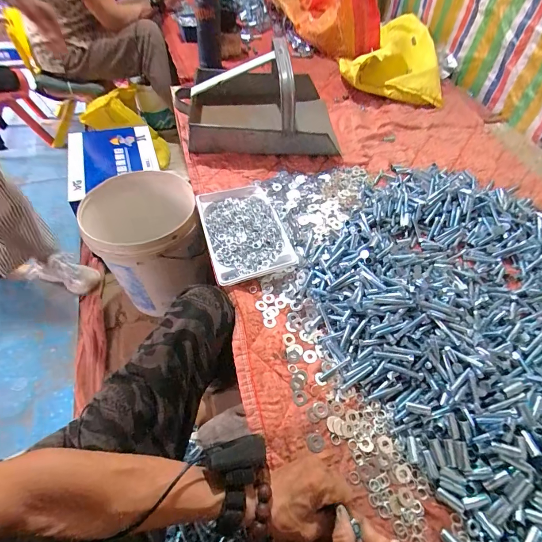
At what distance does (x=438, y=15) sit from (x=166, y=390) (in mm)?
1349

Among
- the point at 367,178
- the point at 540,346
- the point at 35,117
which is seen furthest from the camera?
the point at 35,117

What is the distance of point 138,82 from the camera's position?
1.210 meters

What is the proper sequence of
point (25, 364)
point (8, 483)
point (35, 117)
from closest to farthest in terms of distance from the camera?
point (8, 483), point (25, 364), point (35, 117)

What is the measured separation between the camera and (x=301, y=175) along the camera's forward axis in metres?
0.767

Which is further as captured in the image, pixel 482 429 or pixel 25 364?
pixel 25 364

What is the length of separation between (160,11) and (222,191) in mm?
850

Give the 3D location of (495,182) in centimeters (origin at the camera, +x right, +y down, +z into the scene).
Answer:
(54.4, -21.5, 77.6)

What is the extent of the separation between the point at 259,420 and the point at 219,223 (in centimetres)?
37.1

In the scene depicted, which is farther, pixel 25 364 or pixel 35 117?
pixel 35 117

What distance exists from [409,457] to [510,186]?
2.239 ft

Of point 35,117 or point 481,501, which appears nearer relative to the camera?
point 481,501

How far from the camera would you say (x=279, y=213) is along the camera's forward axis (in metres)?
0.689

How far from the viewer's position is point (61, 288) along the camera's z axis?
1.042m

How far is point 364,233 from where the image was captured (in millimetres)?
609

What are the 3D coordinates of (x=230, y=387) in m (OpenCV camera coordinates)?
(-0.113, 0.329, 0.908)

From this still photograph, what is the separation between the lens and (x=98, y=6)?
0.905 metres

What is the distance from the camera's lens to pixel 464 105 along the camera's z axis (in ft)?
3.211

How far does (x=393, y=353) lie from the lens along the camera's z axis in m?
0.490

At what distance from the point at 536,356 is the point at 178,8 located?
1497 mm

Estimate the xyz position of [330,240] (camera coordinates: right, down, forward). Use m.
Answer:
(0.115, -0.060, 0.621)

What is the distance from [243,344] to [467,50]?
3.740 feet

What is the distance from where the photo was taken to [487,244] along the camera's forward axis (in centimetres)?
65.2
